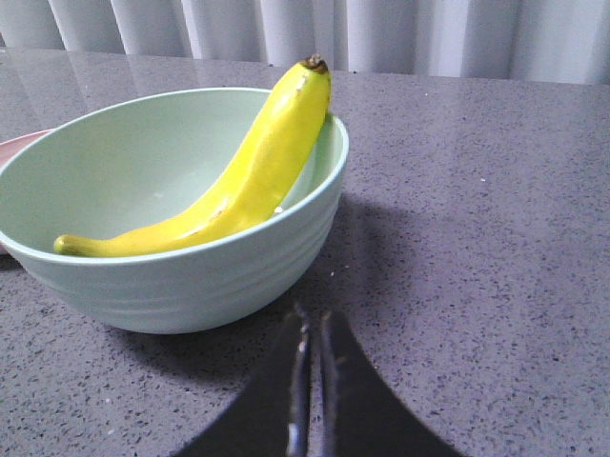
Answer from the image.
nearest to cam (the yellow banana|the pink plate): the yellow banana
